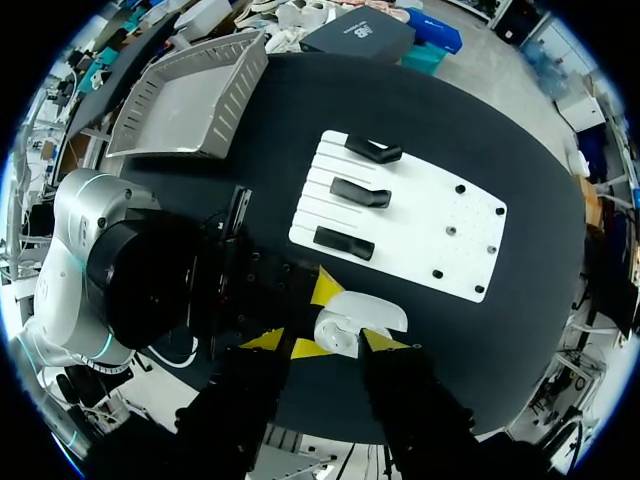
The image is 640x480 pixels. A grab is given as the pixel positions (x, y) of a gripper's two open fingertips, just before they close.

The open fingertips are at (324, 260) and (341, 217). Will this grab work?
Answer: Yes

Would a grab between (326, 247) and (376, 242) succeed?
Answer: No

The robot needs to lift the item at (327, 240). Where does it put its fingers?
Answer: [[338, 258], [348, 225]]

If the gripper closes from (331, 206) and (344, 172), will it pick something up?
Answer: Yes

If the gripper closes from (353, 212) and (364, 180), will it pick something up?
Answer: Yes

